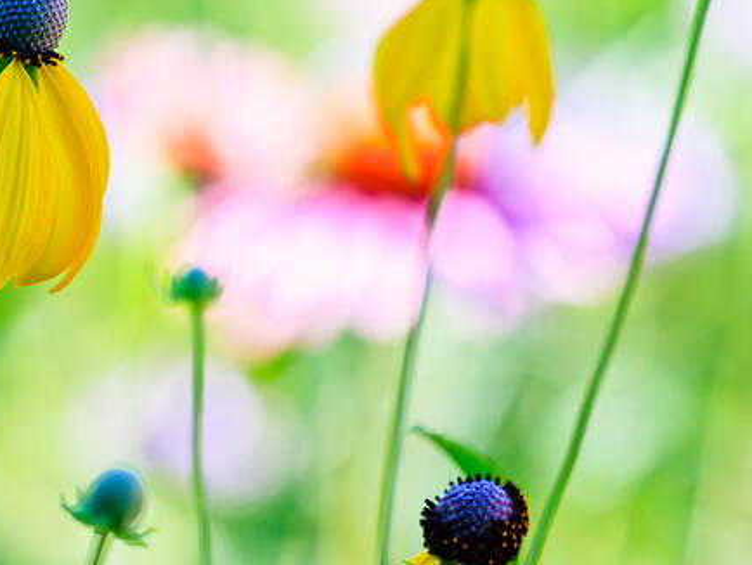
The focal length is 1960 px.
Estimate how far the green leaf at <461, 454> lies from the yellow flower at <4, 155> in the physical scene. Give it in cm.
Roughly 9.9 centimetres
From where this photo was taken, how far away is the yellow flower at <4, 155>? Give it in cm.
Roughly 32.9 centimetres
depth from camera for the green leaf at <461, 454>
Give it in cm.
Roughly 35.3 centimetres
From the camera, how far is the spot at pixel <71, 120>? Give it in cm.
Roughly 34.2 centimetres
